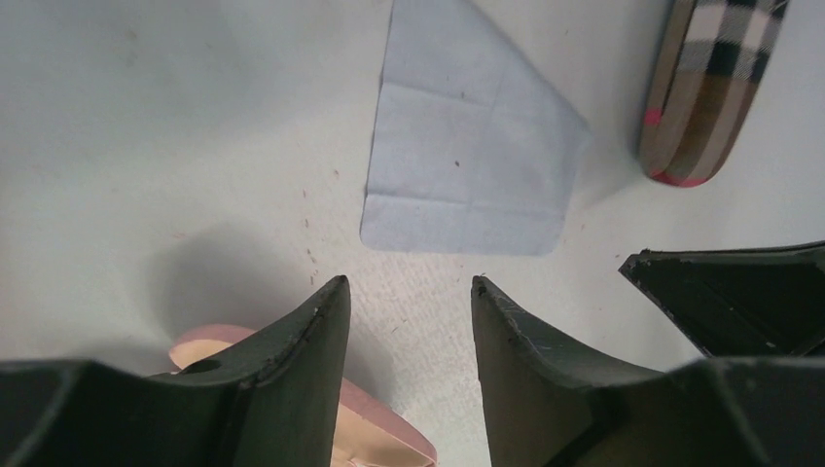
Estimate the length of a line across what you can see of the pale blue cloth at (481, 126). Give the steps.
Physical span ≈ 12.4 cm
Endpoints: (464, 253), (495, 26)
Span in pixels = √((495 − 464)² + (253 − 26)²) = 229 px
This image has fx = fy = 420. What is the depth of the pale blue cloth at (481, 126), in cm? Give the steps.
Depth = focal length × physical span / span in pixels = 420 × 12.4 / 229 = 22.7 cm
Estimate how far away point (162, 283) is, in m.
0.19
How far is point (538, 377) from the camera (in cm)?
6.8
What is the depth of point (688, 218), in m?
0.32
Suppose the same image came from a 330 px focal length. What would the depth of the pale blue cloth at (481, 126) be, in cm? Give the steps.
Depth = focal length × physical span / span in pixels = 330 × 12.4 / 229 = 17.9 cm
